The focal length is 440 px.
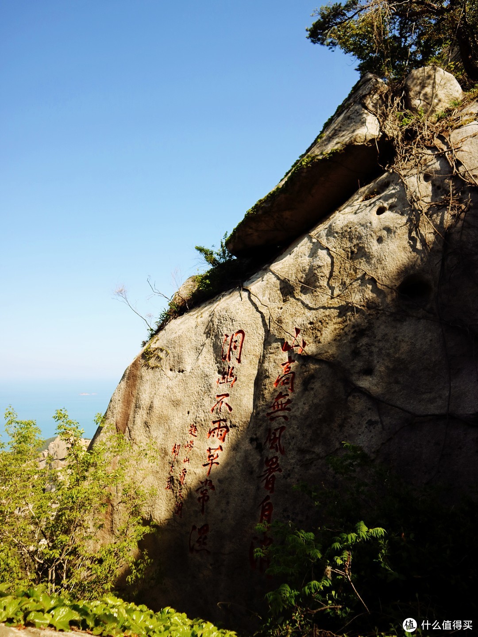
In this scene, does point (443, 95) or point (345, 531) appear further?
point (443, 95)

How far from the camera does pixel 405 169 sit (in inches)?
228

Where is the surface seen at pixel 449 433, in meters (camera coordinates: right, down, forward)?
(2.13, 1.16, 4.48)

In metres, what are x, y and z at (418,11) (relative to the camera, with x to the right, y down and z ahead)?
(3.09, -5.28, 7.62)

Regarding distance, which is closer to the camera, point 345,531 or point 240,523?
point 345,531

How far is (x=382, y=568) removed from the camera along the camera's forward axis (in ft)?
10.2

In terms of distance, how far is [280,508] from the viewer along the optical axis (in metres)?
4.96

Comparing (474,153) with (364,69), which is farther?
(364,69)

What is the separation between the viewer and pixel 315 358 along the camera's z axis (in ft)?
17.9

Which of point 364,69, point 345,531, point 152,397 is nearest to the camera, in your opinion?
point 345,531

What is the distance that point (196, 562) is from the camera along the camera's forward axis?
5410mm

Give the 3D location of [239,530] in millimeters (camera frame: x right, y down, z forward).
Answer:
(8, 2486, 5211)

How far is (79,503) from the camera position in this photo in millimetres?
5023

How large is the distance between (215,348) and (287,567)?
361cm

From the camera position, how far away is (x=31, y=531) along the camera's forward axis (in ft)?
16.3

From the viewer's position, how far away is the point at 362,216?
19.1 feet

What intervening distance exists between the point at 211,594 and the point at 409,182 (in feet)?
18.2

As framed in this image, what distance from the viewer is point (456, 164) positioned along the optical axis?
5.43m

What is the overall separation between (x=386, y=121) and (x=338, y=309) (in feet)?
9.74

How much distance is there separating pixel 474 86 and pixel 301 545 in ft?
24.3

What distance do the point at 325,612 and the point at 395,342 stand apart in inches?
113

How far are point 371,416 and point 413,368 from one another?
0.69m

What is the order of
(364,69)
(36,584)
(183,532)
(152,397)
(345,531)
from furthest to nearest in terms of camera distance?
1. (364,69)
2. (152,397)
3. (183,532)
4. (36,584)
5. (345,531)
